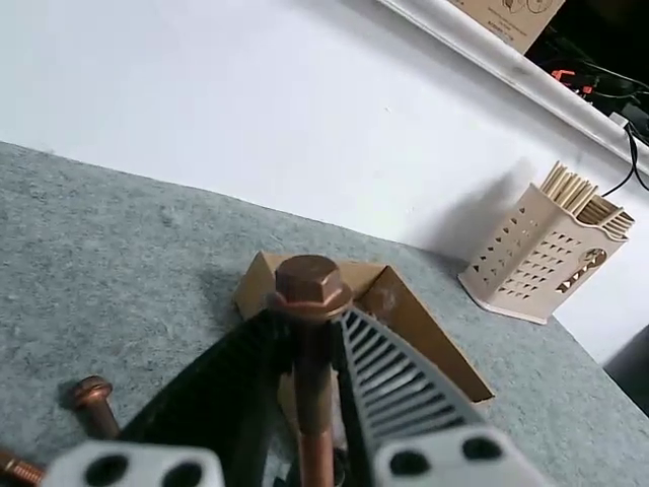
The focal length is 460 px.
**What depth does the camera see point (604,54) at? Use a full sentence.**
From the viewpoint of this photo, point (604,54) is 72.9 centimeters away.

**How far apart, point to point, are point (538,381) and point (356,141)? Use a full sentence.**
Taking depth into account, point (538,381) and point (356,141) are 36.4 centimeters apart.

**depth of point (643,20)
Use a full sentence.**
Looking through the camera, point (643,20) is about 72.1 centimeters away.

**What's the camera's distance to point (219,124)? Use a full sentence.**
Point (219,124) lies at roughly 48.6 centimeters from the camera.

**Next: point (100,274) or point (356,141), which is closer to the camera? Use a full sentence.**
Of point (100,274) and point (356,141), the one in front from the camera's view is point (100,274).

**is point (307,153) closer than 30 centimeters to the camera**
nope

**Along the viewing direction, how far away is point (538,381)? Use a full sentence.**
The camera depth at point (538,381) is 55.3 centimeters.

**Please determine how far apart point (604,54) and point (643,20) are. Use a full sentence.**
In the real scene, point (604,54) and point (643,20) are separated by 8.1 centimeters, point to point.

